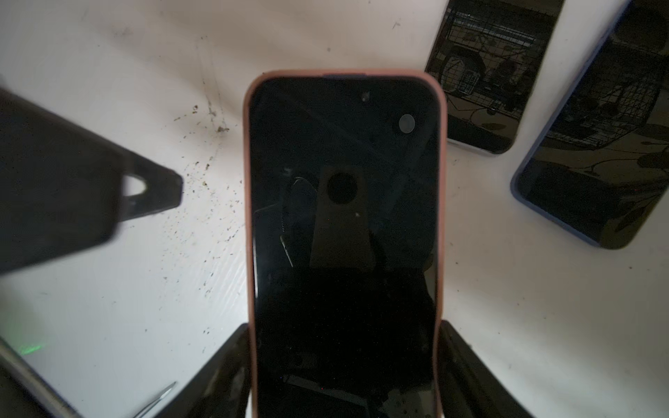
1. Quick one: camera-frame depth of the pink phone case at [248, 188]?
about 88 mm
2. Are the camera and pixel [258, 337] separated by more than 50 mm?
yes
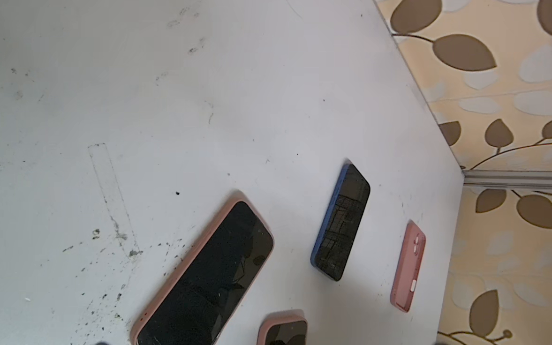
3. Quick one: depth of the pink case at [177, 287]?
about 262 mm
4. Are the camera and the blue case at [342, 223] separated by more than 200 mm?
yes
